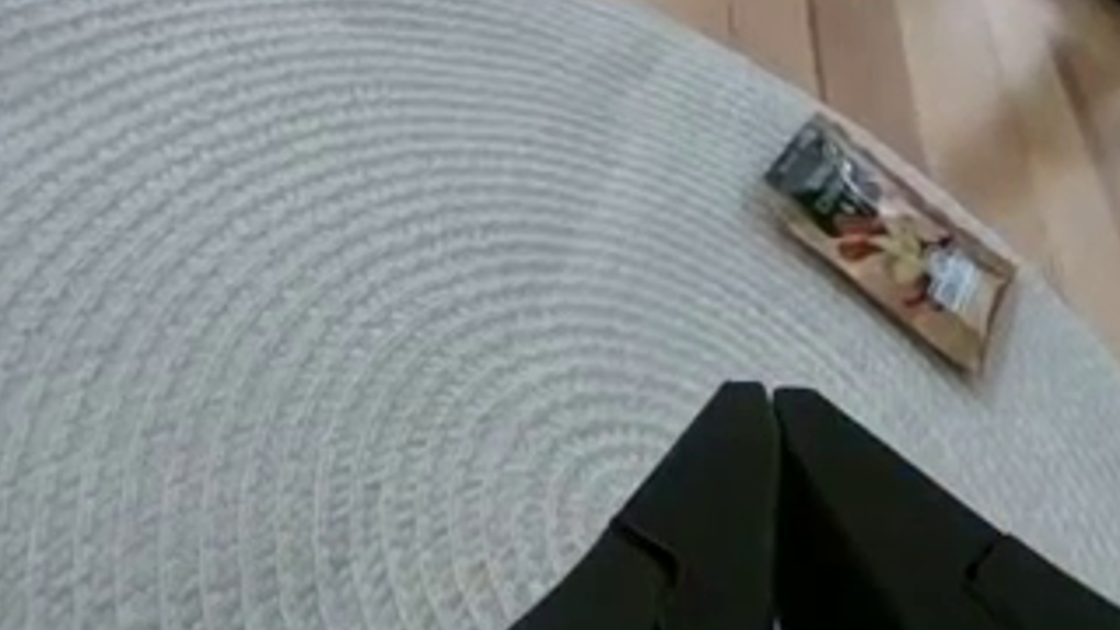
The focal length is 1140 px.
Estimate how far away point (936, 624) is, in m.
0.064
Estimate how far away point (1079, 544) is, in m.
0.277
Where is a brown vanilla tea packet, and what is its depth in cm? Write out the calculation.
Pixel: (922, 264)
Edge pixels: (783, 156), (993, 323)
Size in the image = sqrt((993 - 783)**2 + (323 - 156)**2) = 268 px
Actual size ~ 7.7 cm
Depth = focal length * actual size / size in the image = 1140 * 7.7 / 268 = 32.8 cm
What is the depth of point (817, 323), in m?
0.285
